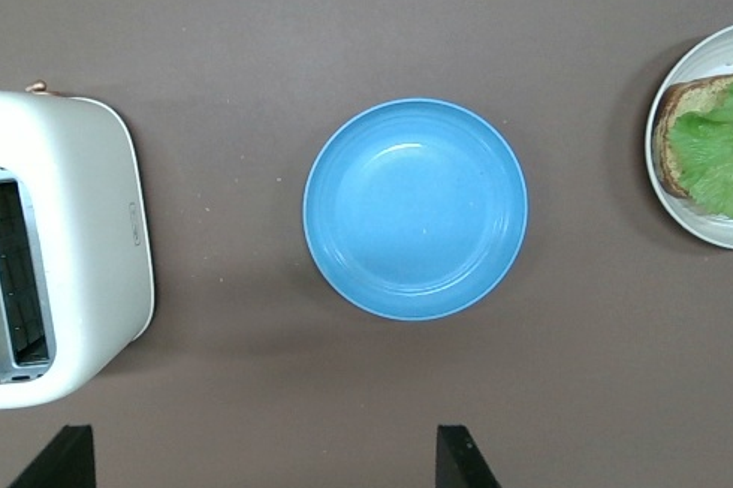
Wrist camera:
If you kept only the pixel columns with index below width / 2, would the toaster still be visible? yes
If I draw an arrow from the gripper to the toaster, does it point left or right? left
